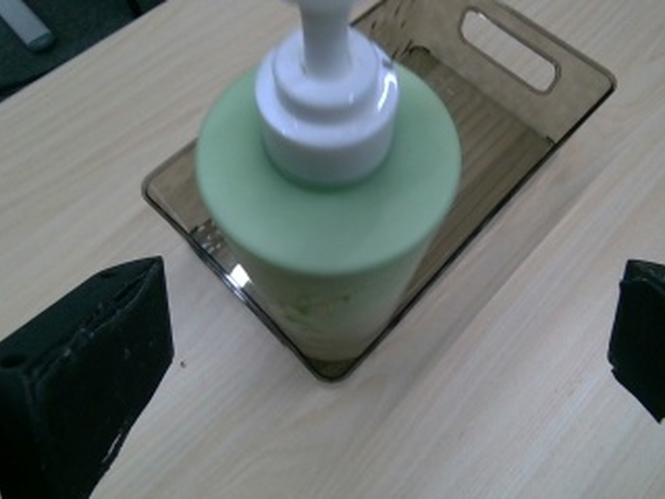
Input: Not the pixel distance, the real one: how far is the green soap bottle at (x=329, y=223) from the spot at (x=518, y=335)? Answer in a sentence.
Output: The distance is about 226 millimetres.
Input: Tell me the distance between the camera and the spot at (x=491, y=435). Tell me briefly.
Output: Close to 276 millimetres.
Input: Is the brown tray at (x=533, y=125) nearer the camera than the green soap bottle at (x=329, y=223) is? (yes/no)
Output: no
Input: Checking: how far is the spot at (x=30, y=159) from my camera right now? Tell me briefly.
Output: Roughly 353 millimetres from the viewpoint.
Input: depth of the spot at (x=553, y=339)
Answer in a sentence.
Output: That's 296 millimetres.
